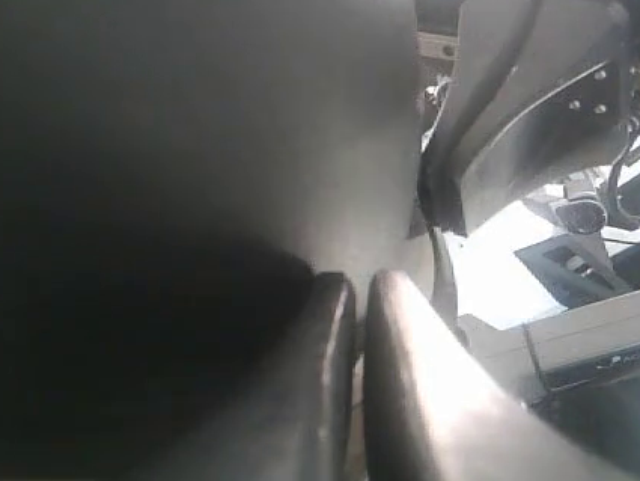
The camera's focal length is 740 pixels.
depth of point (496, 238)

Approx. 129.5 cm

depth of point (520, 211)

Approx. 130.0 cm

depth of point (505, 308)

Approx. 121.7 cm

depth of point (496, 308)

Approx. 121.4 cm

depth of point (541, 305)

Approx. 124.9 cm

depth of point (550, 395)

Approx. 53.5 cm

